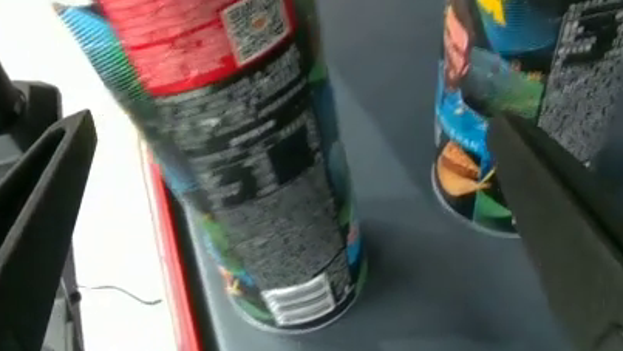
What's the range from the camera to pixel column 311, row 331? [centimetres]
23.6cm
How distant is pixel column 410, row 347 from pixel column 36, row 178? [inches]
7.1in
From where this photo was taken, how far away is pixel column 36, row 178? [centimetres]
9.3cm
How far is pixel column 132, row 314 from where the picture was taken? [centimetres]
118.8cm
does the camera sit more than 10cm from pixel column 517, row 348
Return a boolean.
true
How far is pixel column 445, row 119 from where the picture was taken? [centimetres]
21.5cm
